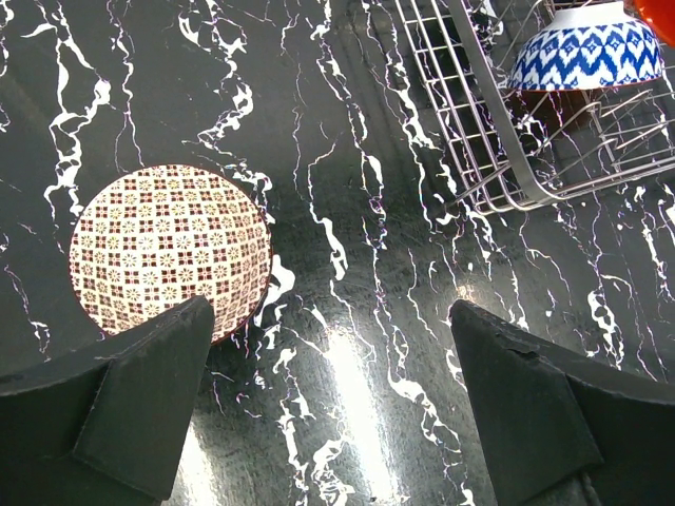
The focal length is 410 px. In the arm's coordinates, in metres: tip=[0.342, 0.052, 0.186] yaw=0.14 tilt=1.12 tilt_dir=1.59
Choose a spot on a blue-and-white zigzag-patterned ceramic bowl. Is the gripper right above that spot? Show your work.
Blue-and-white zigzag-patterned ceramic bowl: pixel (594, 46)
Going straight down, the gripper lands at: (278, 334)
Offset right in the picture ≈ 0.210 m
Offset up in the picture ≈ 0.211 m
Picture right, in the arm's axes = (cos(yaw), sin(yaw)) = (cos(0.14), sin(0.14)) = (0.990, 0.140)
Picture up, in the arm's axes = (-sin(yaw), cos(yaw)) = (-0.140, 0.990)
Move = offset right * picture right + offset up * picture up = 0.210 * (0.990, 0.140) + 0.211 * (-0.140, 0.990) = (0.178, 0.238) m
Target = tip + move = (0.342, 0.052) + (0.178, 0.238) = (0.520, 0.290) m
Length of the move = sqrt(0.178^2 + 0.238^2) = 0.297 m
Lined up (within 0.02 m)? 0.297 >= 0.02, so no
